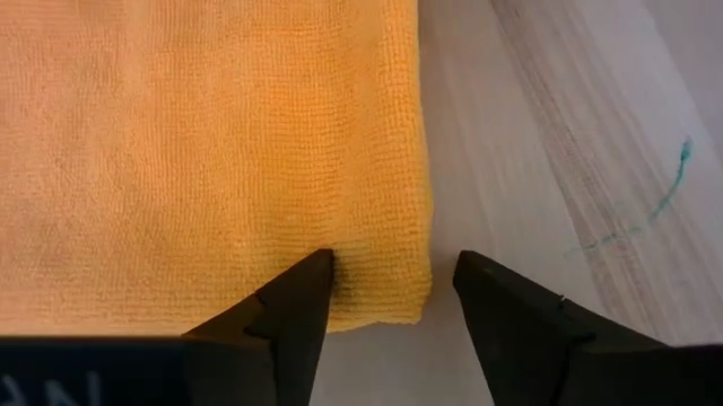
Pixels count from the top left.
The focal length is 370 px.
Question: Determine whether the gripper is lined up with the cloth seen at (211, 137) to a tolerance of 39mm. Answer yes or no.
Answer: No.

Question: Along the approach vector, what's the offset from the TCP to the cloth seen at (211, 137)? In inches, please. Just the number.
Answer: 0.7

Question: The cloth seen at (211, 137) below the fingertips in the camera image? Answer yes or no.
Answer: No.

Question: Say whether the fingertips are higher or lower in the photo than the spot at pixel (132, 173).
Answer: Lower.

